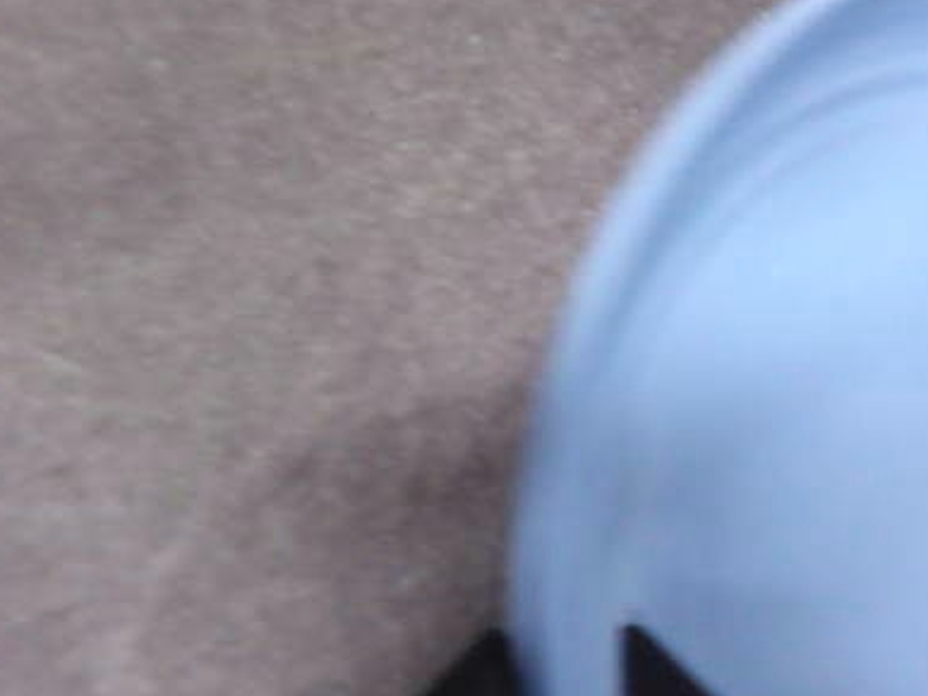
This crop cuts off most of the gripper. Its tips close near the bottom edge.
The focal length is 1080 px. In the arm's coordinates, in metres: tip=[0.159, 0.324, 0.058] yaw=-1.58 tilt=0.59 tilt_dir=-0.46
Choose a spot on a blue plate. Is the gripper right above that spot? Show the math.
Blue plate: at (922, 421)
Going straight down, the gripper lands at: (538, 658)
Offset right in the picture: about 0.059 m
Offset up in the picture: about 0.035 m
Picture right, in the arm's axes = (cos(yaw), sin(yaw)) = (cos(-1.58), sin(-1.58)) = (-0.009, -1.000)
Picture up, in the arm's axes = (-sin(yaw), cos(yaw)) = (1.000, -0.009)
Move = offset right * picture right + offset up * picture up = 0.059 * (-0.009, -1.000) + 0.035 * (1.000, -0.009) = (0.034, -0.059) m
New position = tip + move = (0.159, 0.324) + (0.034, -0.059) = (0.193, 0.265) m
Distance to move = sqrt(0.034^2 + (-0.059)^2) = 0.068 m
Lined up (within 0.02 m)? 0.068 >= 0.02, so no
